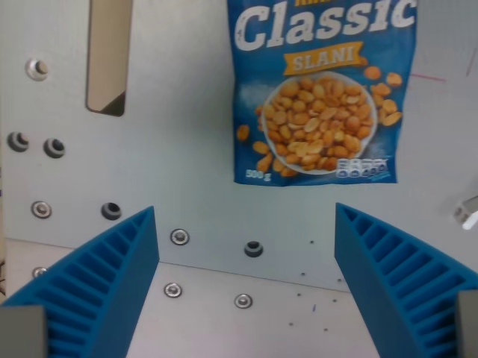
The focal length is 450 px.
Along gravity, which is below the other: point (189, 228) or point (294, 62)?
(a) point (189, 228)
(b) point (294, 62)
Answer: (a) point (189, 228)
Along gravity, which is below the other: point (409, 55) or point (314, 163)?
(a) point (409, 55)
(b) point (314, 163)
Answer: (b) point (314, 163)
